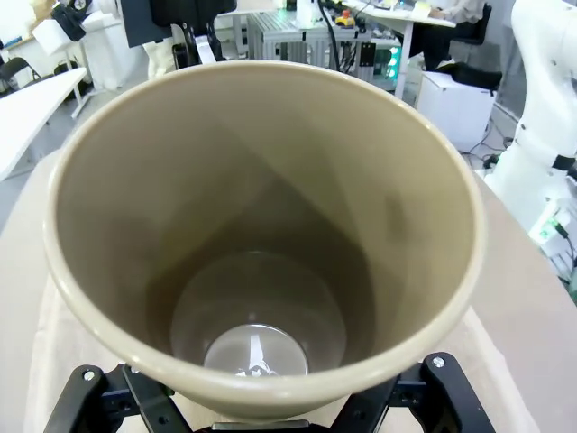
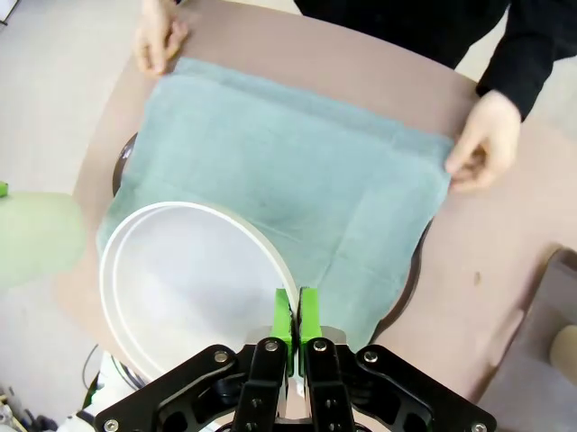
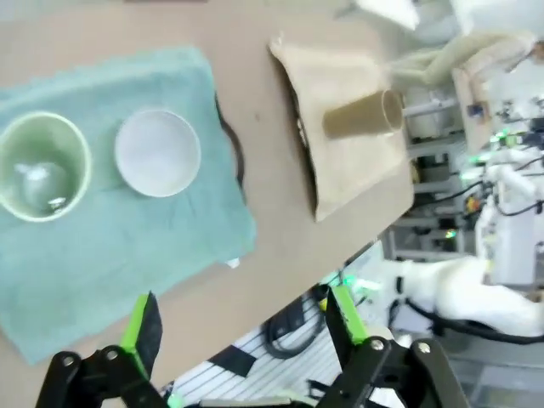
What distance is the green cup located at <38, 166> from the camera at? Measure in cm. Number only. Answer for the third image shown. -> 31
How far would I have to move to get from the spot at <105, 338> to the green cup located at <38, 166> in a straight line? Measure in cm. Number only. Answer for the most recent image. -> 25
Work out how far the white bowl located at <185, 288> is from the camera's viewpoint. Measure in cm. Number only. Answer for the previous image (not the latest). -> 18
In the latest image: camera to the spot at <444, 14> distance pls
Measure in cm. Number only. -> 256
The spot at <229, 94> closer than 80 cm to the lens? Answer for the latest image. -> Yep.
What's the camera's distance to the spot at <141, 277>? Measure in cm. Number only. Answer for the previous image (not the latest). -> 17
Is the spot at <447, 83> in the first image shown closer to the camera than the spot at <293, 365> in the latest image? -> Nope.
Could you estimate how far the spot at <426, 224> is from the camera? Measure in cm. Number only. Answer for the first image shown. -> 9
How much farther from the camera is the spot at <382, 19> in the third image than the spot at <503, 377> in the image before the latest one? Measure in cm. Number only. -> 238
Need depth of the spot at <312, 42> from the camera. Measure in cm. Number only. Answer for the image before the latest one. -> 40
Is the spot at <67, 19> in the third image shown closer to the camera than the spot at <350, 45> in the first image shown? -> Yep.
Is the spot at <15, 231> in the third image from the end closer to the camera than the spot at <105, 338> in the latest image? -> Yep.
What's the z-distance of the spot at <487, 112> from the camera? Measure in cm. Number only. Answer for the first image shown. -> 174
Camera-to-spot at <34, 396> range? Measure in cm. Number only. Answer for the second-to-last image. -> 153
